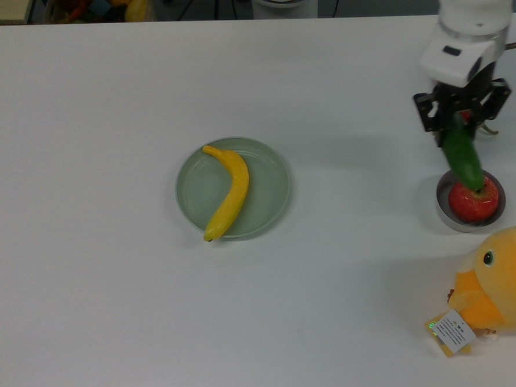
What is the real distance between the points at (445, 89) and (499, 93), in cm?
9.4
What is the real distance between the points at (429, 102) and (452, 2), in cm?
16.5
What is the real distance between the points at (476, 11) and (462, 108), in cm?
18.0
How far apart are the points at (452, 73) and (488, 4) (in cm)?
8.4
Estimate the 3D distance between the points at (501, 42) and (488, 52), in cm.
2.5
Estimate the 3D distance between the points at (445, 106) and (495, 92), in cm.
7.5
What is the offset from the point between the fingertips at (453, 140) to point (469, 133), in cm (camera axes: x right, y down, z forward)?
2.1, -0.9, -1.7
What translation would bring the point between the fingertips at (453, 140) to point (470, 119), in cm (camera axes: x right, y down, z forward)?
1.9, -2.9, -2.7
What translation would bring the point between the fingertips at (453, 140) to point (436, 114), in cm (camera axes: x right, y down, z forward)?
-3.7, -3.3, -4.1
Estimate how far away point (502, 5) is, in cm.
59.8
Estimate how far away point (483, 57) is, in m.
0.634
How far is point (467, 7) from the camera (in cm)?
60.0
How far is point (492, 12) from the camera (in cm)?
60.1
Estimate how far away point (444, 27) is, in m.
0.641
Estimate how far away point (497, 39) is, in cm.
63.3
